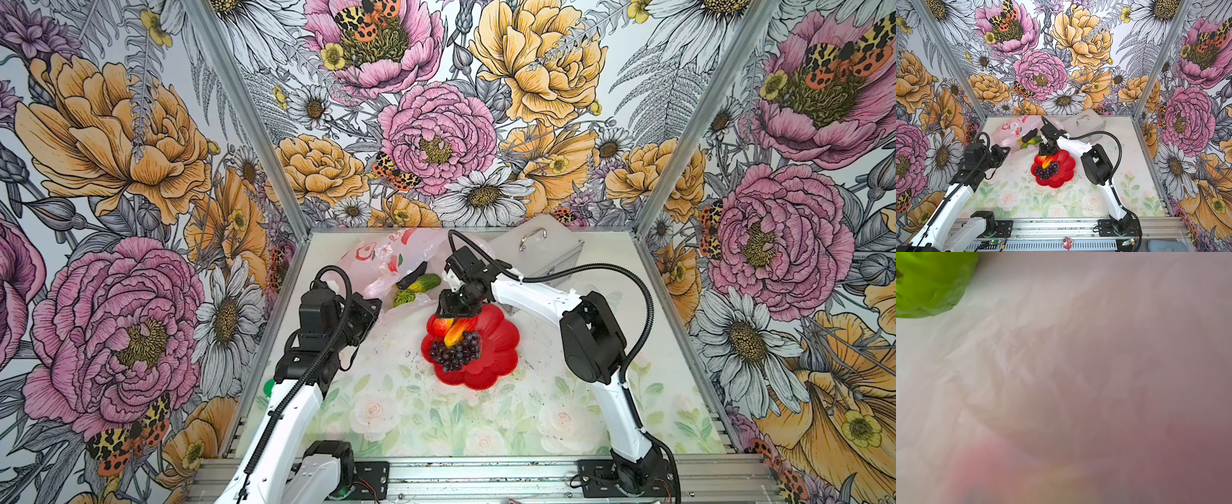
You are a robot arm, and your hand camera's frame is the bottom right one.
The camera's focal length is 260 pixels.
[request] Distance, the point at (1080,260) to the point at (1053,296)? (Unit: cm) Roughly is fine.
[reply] Around 2 centimeters, point to point.
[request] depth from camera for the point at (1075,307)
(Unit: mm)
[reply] I'd estimate 123 millimeters.
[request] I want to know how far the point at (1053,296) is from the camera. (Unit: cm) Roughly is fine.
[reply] 12 centimeters from the camera.
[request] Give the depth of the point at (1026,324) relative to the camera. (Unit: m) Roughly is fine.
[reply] 0.13 meters from the camera.
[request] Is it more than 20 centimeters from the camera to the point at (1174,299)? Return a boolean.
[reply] False
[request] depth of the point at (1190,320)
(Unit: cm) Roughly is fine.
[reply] Its depth is about 11 centimeters.
